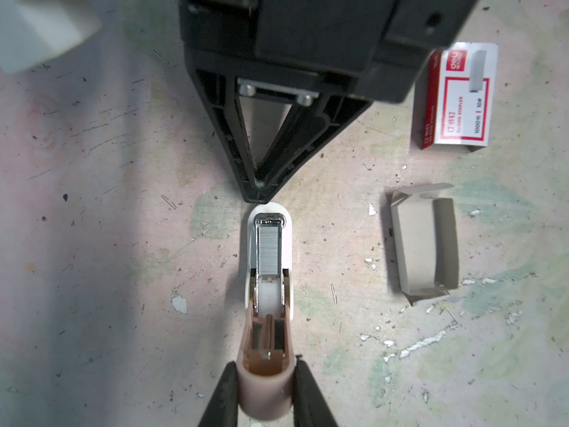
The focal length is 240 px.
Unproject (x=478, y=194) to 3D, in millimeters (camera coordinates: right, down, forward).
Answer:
(119, -10, 161)

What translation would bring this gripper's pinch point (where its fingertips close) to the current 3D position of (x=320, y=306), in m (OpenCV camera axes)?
(0.032, 0.000, 0.067)

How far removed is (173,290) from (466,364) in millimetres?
198

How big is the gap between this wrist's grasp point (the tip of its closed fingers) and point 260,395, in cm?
1.5

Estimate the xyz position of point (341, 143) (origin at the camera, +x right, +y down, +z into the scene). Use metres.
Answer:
(0.035, -0.040, 0.158)

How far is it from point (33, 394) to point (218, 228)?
0.574 ft

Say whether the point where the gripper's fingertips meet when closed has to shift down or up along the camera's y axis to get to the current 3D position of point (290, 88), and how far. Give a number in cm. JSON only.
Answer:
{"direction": "up", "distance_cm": 9.3}

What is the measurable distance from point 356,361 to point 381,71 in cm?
15.6

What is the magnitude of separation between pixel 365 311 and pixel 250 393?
10.3 centimetres

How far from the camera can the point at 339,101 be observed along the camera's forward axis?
0.290 feet

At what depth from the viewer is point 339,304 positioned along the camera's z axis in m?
0.157

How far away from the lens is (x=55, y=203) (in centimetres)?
15.0

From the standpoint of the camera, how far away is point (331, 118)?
94 millimetres

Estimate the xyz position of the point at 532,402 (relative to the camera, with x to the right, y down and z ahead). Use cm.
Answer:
(16.1, 11.4, 16.1)

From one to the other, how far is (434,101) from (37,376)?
30.9 cm

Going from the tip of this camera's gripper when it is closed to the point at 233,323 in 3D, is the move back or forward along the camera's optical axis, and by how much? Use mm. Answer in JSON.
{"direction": "forward", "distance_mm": 64}

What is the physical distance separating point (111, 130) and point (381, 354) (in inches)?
8.84

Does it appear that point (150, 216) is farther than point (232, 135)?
Yes

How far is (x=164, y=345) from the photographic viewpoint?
15.1cm

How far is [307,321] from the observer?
15.6 cm

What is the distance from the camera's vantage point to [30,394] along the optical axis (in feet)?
0.480

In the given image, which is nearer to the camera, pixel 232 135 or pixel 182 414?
pixel 232 135

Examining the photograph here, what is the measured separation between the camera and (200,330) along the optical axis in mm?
152

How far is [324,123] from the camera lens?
0.310 ft

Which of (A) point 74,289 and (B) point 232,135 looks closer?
(B) point 232,135
